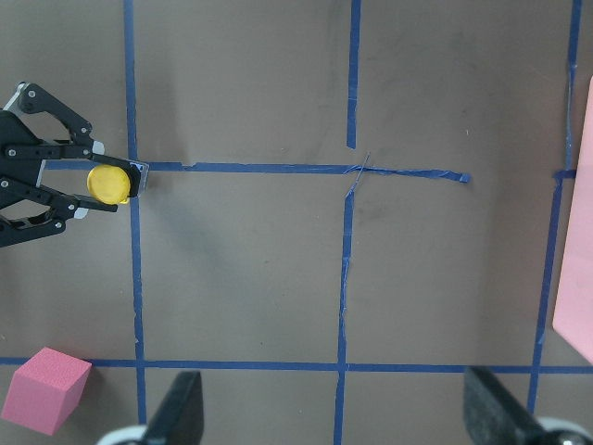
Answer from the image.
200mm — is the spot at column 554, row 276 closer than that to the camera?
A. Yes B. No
B
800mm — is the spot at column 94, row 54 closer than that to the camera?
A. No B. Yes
B
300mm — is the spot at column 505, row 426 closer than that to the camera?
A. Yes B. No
A
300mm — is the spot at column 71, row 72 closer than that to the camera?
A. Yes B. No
B
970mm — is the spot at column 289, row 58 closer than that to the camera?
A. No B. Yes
B
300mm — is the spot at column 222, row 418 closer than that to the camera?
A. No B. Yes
A
